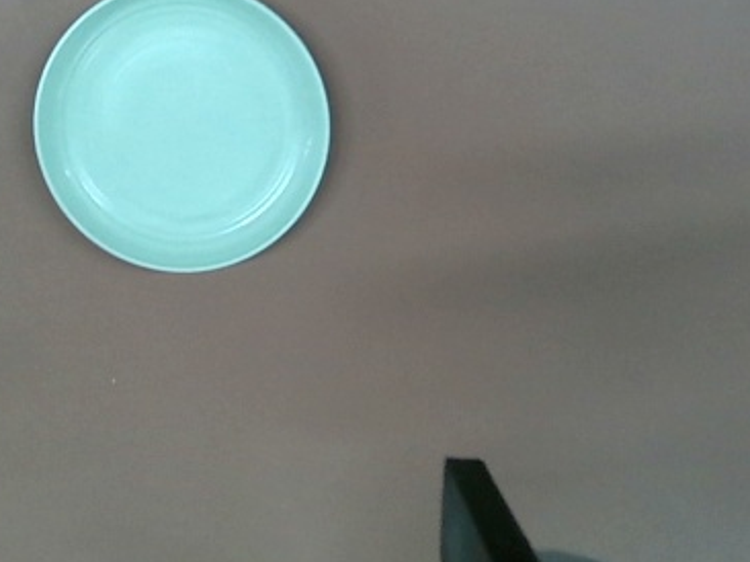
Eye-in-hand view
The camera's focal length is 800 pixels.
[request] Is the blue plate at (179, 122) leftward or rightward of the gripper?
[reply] left
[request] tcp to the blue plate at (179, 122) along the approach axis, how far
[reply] 15.8 in
